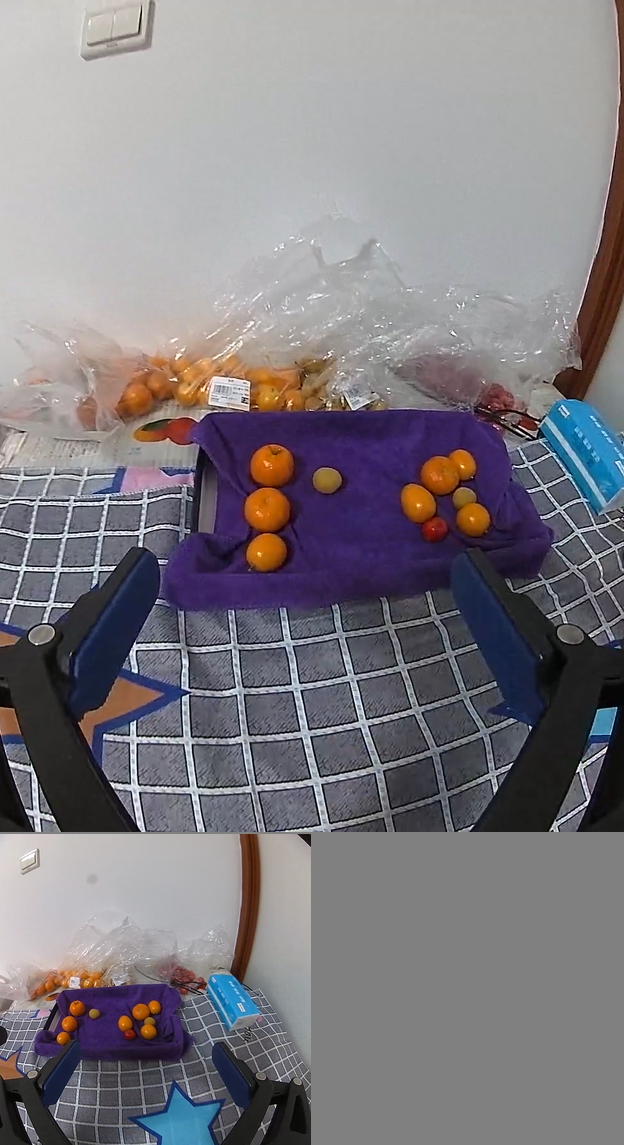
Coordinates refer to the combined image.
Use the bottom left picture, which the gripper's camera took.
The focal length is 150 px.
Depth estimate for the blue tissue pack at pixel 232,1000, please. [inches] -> 13 inches
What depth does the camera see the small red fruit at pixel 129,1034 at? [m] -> 0.32 metres
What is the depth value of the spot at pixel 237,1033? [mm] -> 332 millimetres
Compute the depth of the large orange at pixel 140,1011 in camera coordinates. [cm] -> 36 centimetres
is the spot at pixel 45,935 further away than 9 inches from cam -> yep
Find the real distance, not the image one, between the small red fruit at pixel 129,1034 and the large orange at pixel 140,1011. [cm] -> 6 centimetres
